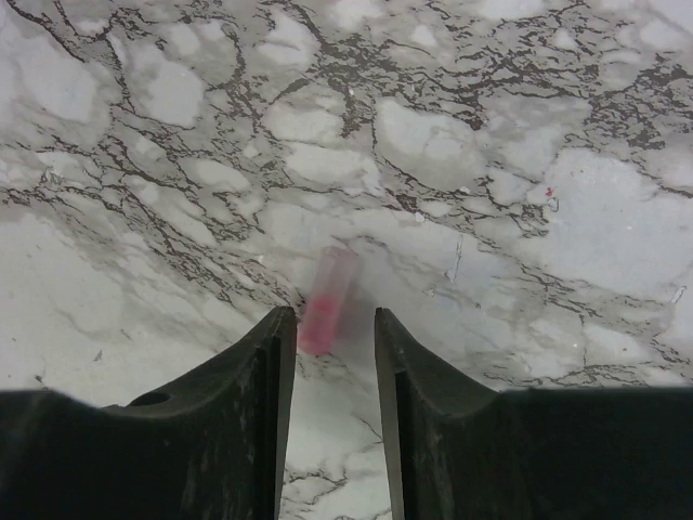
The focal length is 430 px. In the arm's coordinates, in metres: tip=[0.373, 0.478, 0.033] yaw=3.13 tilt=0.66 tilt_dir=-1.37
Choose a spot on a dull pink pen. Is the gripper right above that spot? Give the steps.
Dull pink pen: pixel (338, 262)
Where the gripper would land: (339, 307)
Offset right in the image ≈ 0.000 m
Offset up in the image ≈ 0.017 m
Image right, in the arm's axes = (cos(yaw), sin(yaw)) = (cos(3.13), sin(3.13)) = (-1.000, 0.012)
Image up, in the arm's axes = (-sin(yaw), cos(yaw)) = (-0.012, -1.000)
Move = offset right * image right + offset up * image up = 0.000 * (-1.000, 0.012) + 0.017 * (-0.012, -1.000) = (0.000, -0.017) m
Goal = tip + move = (0.373, 0.478) + (0.000, -0.017) = (0.373, 0.461) m
Distance to move = sqrt(0.000^2 + (-0.017)^2) = 0.017 m
Lined up (within 0.02 m)? 0.017 < 0.02, so yes
